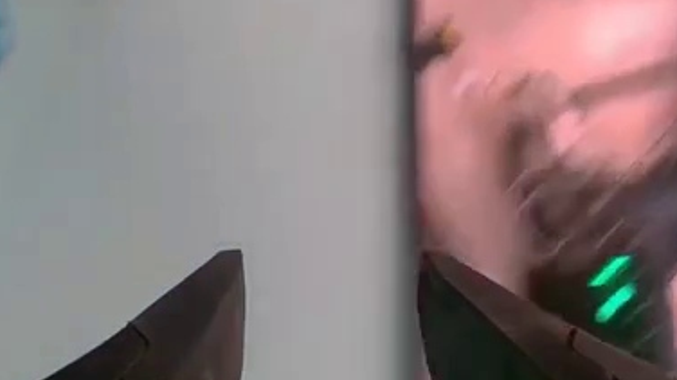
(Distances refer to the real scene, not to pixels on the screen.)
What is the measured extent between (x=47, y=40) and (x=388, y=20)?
16.05 inches

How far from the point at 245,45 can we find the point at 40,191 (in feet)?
0.709

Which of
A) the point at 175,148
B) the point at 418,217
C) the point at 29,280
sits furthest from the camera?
the point at 418,217

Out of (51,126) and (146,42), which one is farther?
(146,42)

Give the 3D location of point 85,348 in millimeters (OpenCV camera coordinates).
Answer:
(-145, 91, 320)

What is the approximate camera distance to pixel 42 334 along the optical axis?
0.303m

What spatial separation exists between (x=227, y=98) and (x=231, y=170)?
0.058 m

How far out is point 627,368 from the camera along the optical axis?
0.224 ft

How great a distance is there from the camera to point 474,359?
0.084 meters

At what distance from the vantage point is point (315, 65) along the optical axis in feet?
1.766

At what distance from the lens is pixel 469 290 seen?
8.9cm

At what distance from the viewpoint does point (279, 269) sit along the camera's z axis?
45.6 cm

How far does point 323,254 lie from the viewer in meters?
0.500

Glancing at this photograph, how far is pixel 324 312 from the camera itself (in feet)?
1.601

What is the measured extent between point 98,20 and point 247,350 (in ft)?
0.819

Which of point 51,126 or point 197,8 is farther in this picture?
point 197,8

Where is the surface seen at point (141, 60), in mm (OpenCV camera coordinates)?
(-136, -89, 387)

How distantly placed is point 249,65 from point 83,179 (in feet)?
0.595

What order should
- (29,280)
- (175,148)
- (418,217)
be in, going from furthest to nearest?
1. (418,217)
2. (175,148)
3. (29,280)

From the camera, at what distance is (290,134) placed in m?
0.495

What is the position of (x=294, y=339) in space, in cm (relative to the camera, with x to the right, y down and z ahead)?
(-3.5, 11.6, 45.4)

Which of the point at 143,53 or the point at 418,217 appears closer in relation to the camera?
the point at 143,53

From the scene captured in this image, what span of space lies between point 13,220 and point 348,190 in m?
0.306
